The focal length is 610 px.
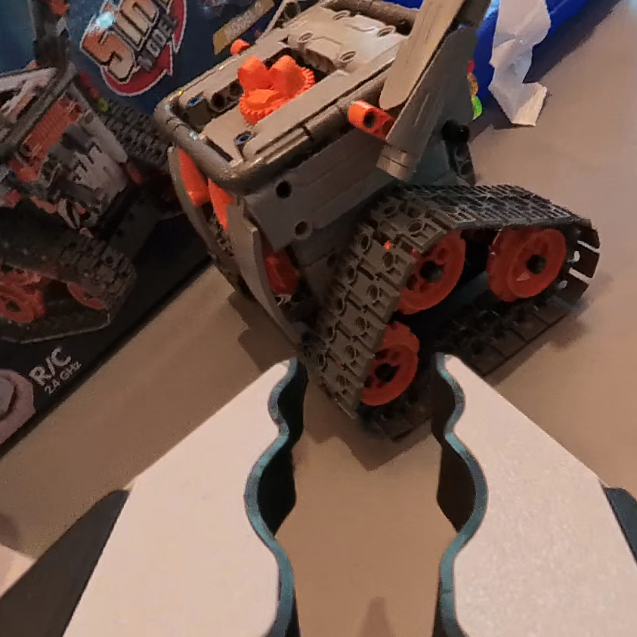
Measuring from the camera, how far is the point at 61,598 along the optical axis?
2.90 inches

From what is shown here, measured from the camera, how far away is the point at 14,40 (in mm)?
277

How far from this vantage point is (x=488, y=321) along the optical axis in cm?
25.1

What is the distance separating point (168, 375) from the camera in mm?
306

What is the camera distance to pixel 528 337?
0.239 m

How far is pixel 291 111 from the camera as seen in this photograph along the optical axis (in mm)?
201

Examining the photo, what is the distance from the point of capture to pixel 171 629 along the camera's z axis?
0.223 feet
